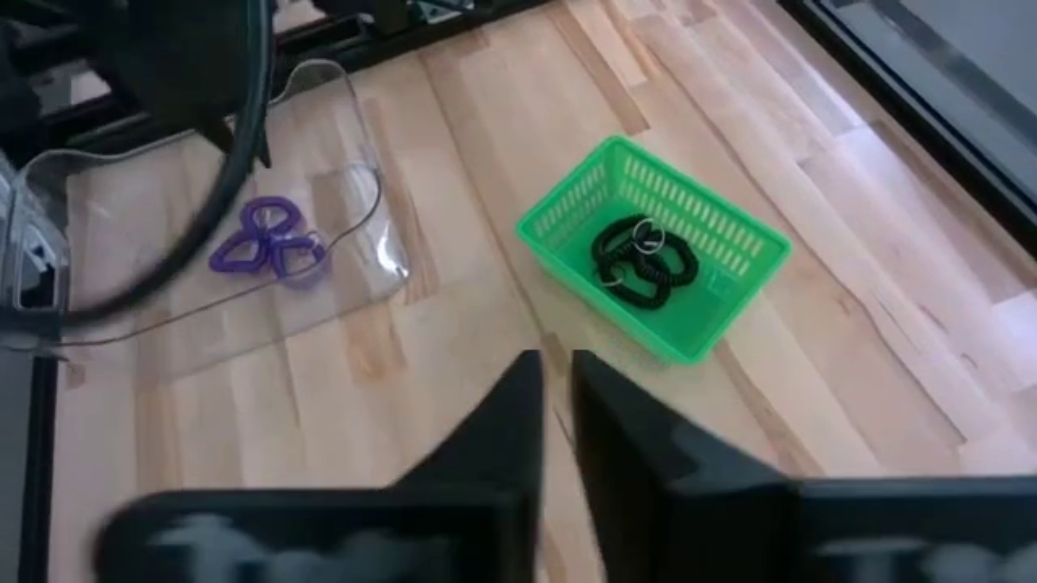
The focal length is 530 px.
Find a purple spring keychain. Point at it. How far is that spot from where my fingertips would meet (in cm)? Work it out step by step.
Where the fingertips would meet: pixel (567, 378), depth ~ 10.9 cm
Purple spring keychain: pixel (271, 237), depth ~ 45.1 cm
Forward = object depth - fingertip depth = 45.1 - 10.9 = 34.2 cm
Right of the fingertips ~ -22.0 cm
Down from the fingertips ~ -6.3 cm
Distance = sqrt(forward**2 + right**2 + down**2) = sqrt(34.2**2 + (-22.0)**2 + (-6.3)**2) = 41.2 cm
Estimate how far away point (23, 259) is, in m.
0.468
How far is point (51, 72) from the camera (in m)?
0.225
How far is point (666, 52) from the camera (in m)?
0.507
